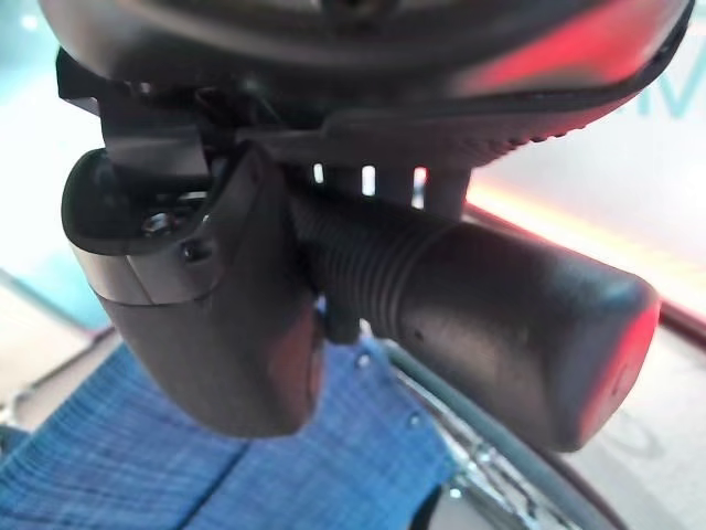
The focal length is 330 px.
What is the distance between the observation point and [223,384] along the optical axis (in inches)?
2.93

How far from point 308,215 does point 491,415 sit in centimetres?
6.9

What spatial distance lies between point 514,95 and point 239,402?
8.3 centimetres

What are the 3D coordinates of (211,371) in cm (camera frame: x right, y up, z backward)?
(-3.0, -2.1, -7.2)

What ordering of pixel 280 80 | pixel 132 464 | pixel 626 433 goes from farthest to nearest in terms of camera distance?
pixel 626 433, pixel 132 464, pixel 280 80

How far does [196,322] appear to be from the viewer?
0.212 feet

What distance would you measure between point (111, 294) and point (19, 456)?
0.147 m

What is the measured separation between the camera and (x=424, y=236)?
0.081 m

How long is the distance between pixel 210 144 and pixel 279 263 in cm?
2.8

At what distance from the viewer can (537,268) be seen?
64 millimetres

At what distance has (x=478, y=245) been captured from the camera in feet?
0.239

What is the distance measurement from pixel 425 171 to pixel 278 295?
0.062m

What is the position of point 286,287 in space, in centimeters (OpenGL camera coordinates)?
(-1.6, -0.3, -8.0)

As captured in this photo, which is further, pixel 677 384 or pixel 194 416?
pixel 677 384

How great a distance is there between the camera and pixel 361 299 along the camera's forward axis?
84mm

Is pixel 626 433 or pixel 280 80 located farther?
pixel 626 433

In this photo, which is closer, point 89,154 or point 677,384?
point 89,154

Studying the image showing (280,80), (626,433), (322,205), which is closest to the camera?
(280,80)

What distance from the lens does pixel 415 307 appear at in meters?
0.074

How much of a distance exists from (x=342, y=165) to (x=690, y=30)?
56.6 centimetres

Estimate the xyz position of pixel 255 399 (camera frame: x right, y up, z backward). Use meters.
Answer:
(-0.023, -0.029, -0.079)

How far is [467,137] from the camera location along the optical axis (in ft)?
0.211

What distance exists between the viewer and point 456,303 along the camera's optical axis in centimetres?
6.9
